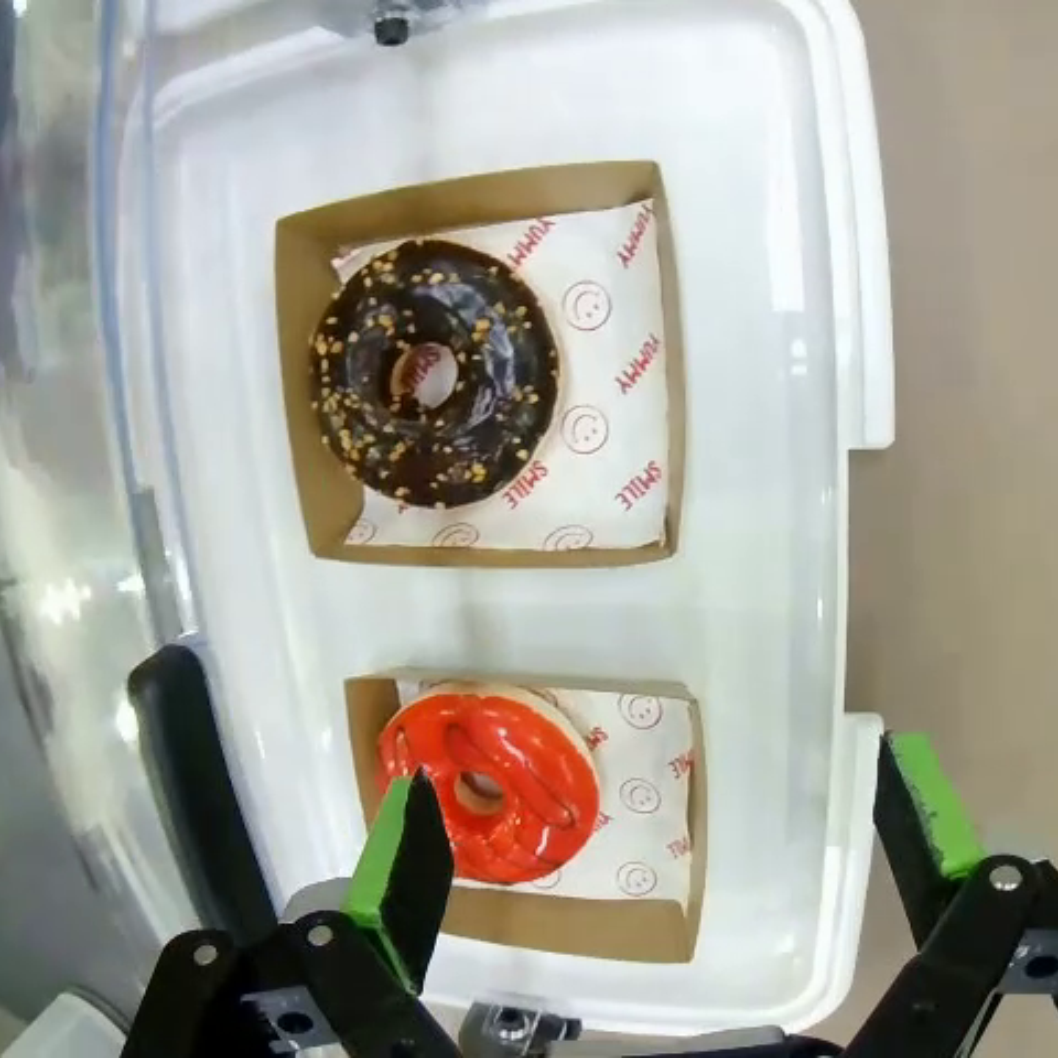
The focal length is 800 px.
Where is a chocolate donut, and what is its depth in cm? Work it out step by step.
Pixel: (433, 296)
Edges: (376, 490), (493, 258)
Apparent size = √((493 − 376)² + (490 − 258)²) = 260 px
Real size ≈ 9.1 cm
Depth = focal length × real size ÷ apparent size = 800 × 9.1 ÷ 260 = 28.0 cm
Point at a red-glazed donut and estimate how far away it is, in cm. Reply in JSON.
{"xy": [470, 728], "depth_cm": 29.6}
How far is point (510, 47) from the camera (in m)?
0.250
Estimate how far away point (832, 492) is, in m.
0.267
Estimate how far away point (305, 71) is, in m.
0.264
